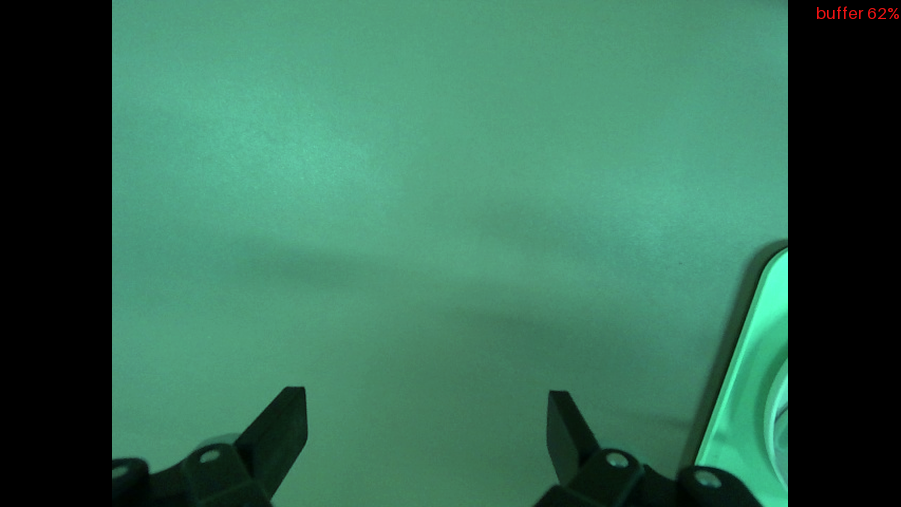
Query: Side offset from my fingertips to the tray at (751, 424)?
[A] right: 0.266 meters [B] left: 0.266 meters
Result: A
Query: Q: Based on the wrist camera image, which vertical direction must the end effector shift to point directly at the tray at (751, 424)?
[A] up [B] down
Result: B
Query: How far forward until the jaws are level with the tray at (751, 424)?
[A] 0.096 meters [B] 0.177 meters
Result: B
